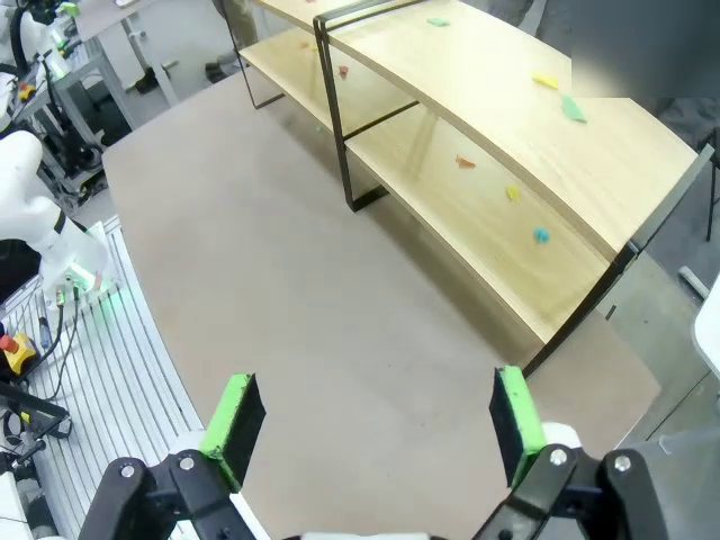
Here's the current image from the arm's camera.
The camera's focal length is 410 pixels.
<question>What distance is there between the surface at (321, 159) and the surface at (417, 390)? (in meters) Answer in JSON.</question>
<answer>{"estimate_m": 0.489}</answer>
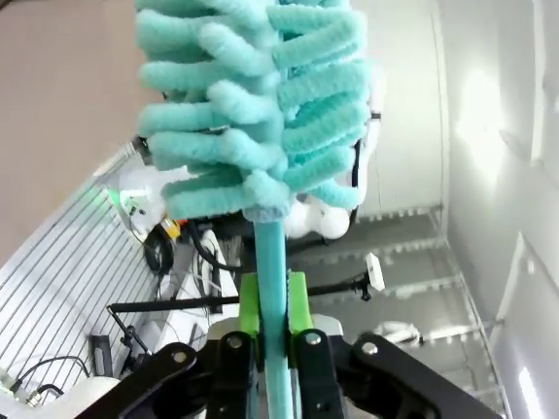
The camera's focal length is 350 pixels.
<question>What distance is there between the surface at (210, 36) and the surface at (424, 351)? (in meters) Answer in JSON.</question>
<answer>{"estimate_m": 3.051}</answer>
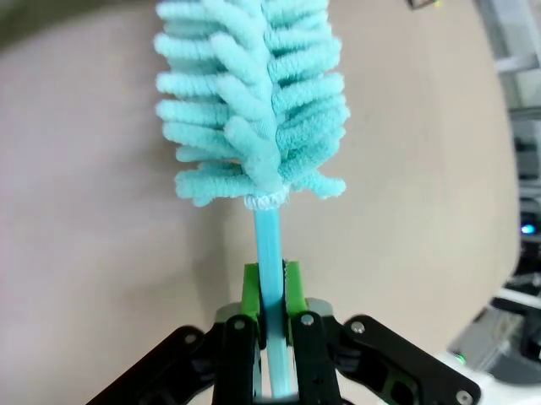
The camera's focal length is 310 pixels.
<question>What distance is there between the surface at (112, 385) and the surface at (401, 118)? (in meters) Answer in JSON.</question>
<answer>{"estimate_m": 0.275}</answer>
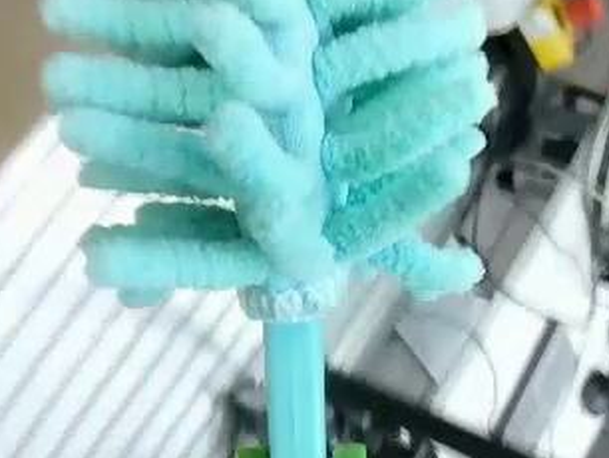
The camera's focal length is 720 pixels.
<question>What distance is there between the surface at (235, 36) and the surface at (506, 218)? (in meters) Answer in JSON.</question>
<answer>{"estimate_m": 0.740}</answer>
